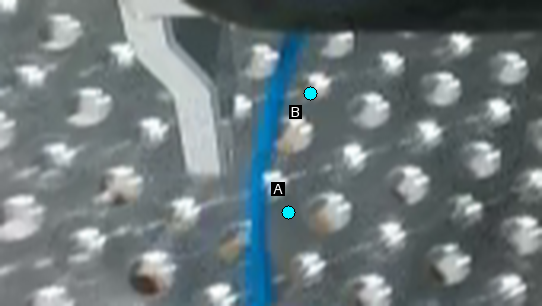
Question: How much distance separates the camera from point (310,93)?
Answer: It's 22.1 centimetres away.

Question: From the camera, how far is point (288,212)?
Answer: Estimated at 20.6 centimetres.

